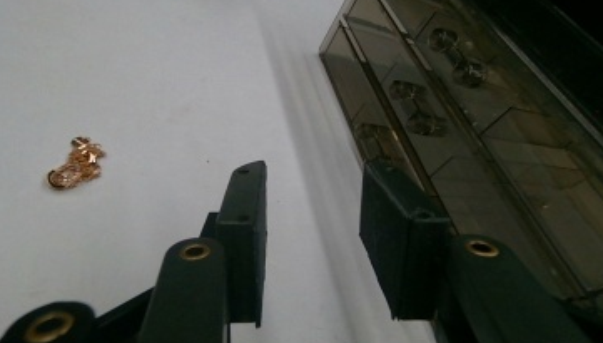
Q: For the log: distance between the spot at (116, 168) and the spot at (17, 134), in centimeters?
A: 4.4 centimeters
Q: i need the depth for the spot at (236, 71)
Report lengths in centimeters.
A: It's roughly 24.2 centimeters from the lens.
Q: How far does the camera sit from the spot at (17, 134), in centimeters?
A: 15.3 centimeters from the camera.
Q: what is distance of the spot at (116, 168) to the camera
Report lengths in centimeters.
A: Approximately 16.3 centimeters.
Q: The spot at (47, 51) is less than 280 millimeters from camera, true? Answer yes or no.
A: Yes.
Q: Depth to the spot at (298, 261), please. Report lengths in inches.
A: Depth: 6.8 inches.
